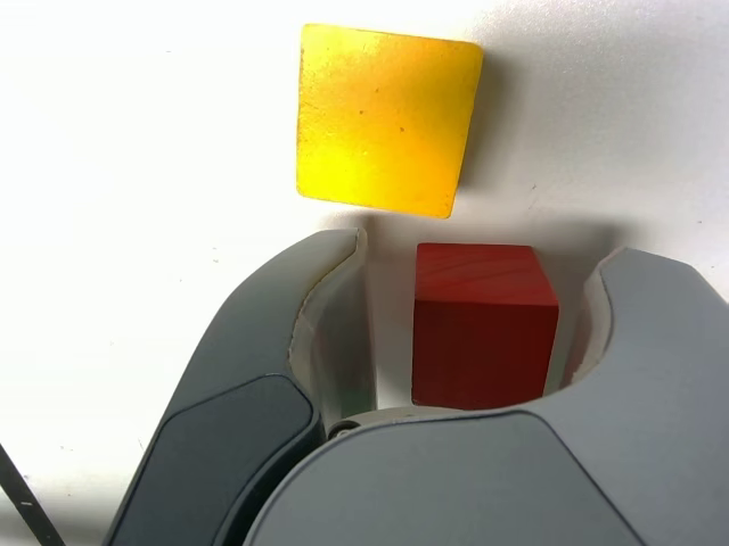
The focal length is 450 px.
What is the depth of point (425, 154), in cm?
10.6
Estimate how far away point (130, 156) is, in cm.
16.0
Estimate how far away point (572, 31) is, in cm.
12.3
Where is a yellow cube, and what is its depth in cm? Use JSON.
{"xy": [385, 120], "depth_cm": 10.4}
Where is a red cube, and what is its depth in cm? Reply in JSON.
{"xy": [484, 323], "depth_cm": 11.7}
